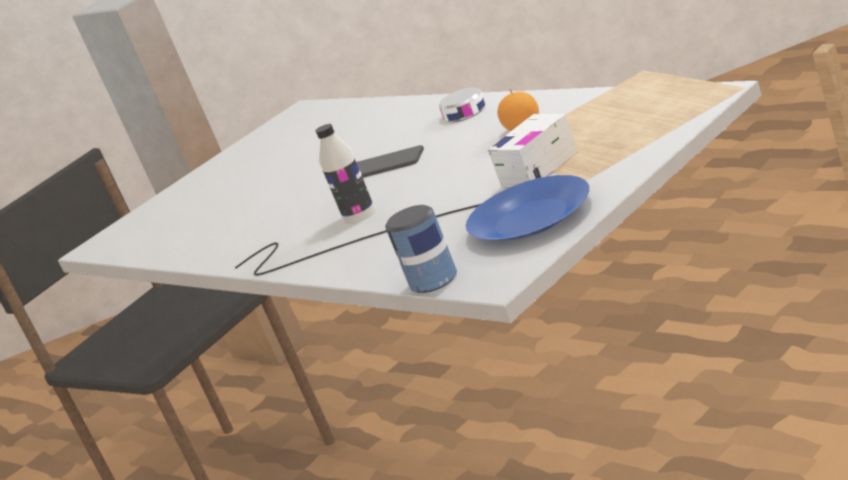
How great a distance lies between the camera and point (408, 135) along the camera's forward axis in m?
2.729

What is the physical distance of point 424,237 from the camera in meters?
2.040

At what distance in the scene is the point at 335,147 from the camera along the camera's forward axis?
237.7 cm

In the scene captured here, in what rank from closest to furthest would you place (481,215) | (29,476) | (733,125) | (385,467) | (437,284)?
1. (437,284)
2. (481,215)
3. (385,467)
4. (29,476)
5. (733,125)

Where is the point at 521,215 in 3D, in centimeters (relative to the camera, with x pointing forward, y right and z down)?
(219.5, 14.9, -3.7)

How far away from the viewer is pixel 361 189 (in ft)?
7.900

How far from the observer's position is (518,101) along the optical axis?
2492 millimetres

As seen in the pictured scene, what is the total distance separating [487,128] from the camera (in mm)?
2608

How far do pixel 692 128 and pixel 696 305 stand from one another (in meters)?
1.366

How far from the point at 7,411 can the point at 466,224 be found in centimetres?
274.1

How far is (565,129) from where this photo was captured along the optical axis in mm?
2331

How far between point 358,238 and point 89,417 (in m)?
2.149

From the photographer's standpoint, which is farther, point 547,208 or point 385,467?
point 385,467

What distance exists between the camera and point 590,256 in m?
4.023

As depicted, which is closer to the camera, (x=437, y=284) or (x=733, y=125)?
(x=437, y=284)

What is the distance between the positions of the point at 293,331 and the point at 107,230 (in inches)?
52.02

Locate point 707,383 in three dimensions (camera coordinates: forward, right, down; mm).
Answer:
(3242, 638, 323)
